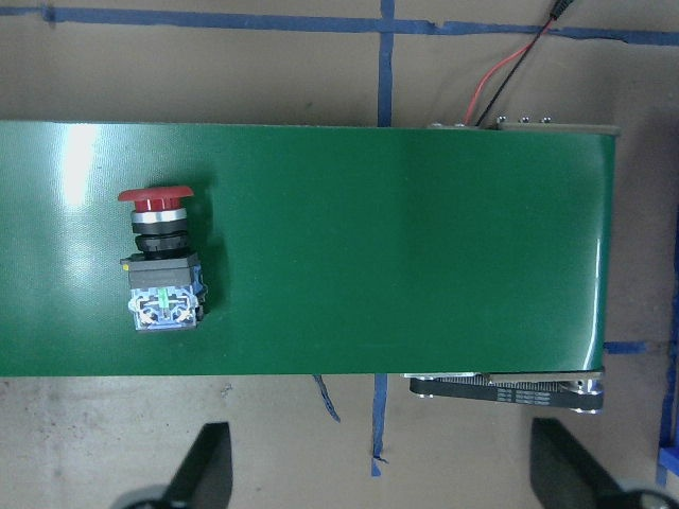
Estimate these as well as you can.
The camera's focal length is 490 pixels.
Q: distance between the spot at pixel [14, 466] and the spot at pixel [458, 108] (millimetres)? 424mm
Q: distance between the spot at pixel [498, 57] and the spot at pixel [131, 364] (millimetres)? 325mm
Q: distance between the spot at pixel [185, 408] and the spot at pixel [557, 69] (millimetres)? 375mm
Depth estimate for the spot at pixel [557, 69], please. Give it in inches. 14.3in
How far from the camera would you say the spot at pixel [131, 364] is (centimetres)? 29.5cm
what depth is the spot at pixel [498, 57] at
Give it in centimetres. 36.0cm
